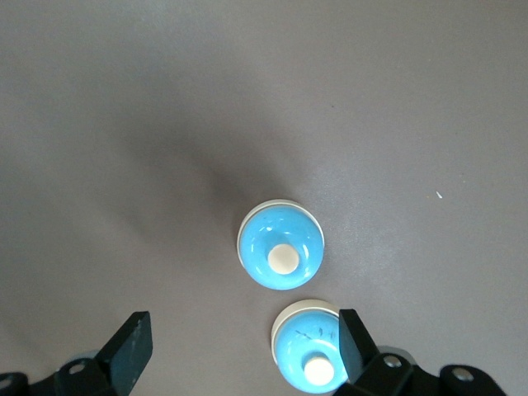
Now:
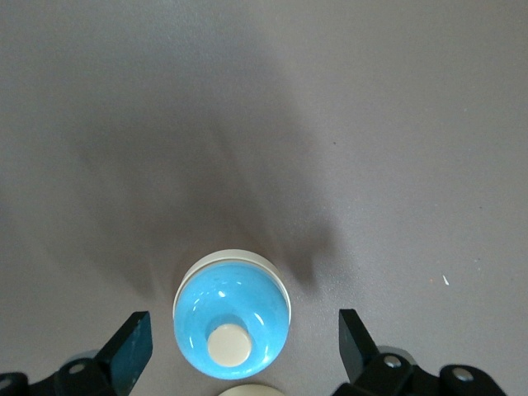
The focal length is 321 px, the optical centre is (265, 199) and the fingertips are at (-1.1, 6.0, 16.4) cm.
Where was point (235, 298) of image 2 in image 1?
[280, 228]
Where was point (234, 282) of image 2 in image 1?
[277, 219]
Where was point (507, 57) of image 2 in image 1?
[455, 11]
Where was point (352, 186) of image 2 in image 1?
[352, 136]
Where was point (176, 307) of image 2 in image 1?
[239, 245]
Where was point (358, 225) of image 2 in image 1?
[362, 165]
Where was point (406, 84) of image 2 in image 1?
[378, 50]
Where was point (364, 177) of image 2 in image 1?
[360, 128]
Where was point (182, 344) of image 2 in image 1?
[249, 268]
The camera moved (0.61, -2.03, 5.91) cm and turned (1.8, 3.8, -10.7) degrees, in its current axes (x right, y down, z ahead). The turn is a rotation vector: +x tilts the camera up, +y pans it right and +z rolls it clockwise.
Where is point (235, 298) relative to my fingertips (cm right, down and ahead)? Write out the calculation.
Match in image 1: (280, 228)
Lens distortion: small
With the camera's turn undone = (280, 228) rotated by (-1.8, -3.8, 10.7) degrees = (252, 238)
Disparity in y = 238 - 298 = -60 px
Pixels from centre = 238 - 199 = 39 px
Depth = (focal length * move down - pixels from centre * move ahead) / disparity = (321 * (-2.03) - 39 * 5.91) / (-60) = (-651.63 - 230.49) / (-60) = -882.12 / (-60) = 14.7 cm
Right of the camera = (x - centre x) * depth / focal length = (235 - 265) * 14.7 / 321 = -1.4 cm
Down from the camera = (y - centre y) * depth / focal length = (298 - 199) * 14.7 / 321 = 4.5 cm
From the fingertips = (right, down, depth) - fingertips = (-1.4, 4.5, 14.7) - (-1.1, 6.0, 16.4) = (-0.3, -1.5, -1.7) cm
Between the fingers? maybe
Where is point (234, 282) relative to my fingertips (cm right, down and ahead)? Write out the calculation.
Match in image 1: (277, 219)
Lens distortion: small
With the camera's turn undone = (277, 219) rotated by (-1.8, -3.8, 10.7) degrees = (251, 229)
Disparity in y = 229 - 282 = -53 px
Pixels from centre = 229 - 199 = 30 px
Depth = (focal length * move down - pixels from centre * move ahead) / disparity = (321 * (-2.03) - 30 * 5.91) / (-53) = (-651.63 - 177.3) / (-53) = -828.93 / (-53) = 15.6 cm
Right of the camera = (x - centre x) * depth / focal length = (234 - 265) * 15.6 / 321 = -1.5 cm
Down from the camera = (y - centre y) * depth / focal length = (282 - 199) * 15.6 / 321 = 4.0 cm
From the fingertips = (right, down, depth) - fingertips = (-1.5, 4.0, 15.6) - (-1.1, 6.0, 16.4) = (-0.4, -2.0, -0.8) cm
Between the fingers? no
